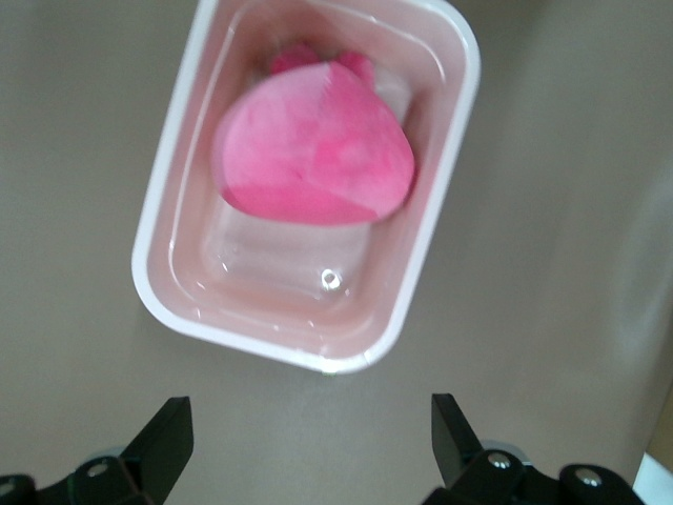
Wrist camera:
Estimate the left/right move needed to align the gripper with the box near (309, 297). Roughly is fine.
Left: 2 cm
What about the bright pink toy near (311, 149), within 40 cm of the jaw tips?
Yep
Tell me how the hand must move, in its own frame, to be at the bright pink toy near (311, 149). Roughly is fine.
Left: 1 cm, up: 12 cm and forward: 19 cm
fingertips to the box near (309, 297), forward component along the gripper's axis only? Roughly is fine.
31 cm
